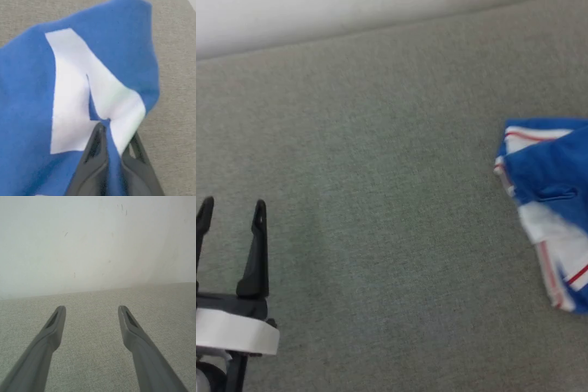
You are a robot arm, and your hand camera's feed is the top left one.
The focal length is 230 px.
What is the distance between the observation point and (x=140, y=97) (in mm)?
86

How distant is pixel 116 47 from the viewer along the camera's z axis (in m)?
0.082

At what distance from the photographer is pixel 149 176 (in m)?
0.072

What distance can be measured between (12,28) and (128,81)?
21.0 centimetres

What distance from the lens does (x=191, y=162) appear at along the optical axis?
230mm

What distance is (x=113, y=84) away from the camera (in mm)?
85

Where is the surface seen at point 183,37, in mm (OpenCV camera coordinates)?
(118, -83, 310)

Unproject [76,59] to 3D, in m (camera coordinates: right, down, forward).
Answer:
(-0.009, -0.015, 0.093)

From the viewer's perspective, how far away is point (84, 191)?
0.219 feet

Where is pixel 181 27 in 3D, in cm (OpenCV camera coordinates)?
(11.9, -10.1, 32.1)

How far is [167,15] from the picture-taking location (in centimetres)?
32.8

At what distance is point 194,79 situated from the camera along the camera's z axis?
0.281 m

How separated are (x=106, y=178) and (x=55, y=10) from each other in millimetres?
246

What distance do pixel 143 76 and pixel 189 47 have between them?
9.83 inches

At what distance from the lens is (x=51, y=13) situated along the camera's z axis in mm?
275

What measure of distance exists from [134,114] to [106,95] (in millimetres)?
13
